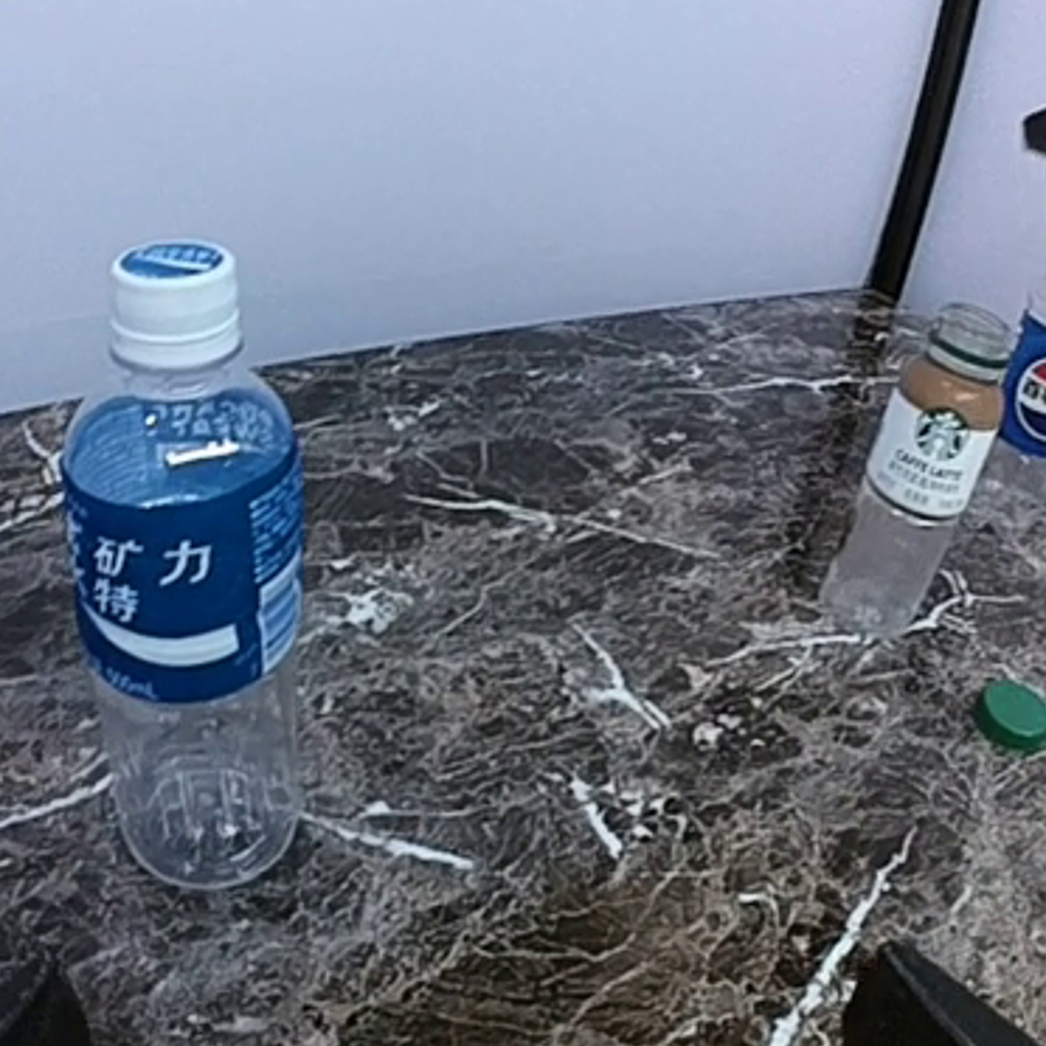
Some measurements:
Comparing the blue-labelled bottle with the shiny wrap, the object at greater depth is the blue-labelled bottle.
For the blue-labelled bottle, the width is 6 cm.
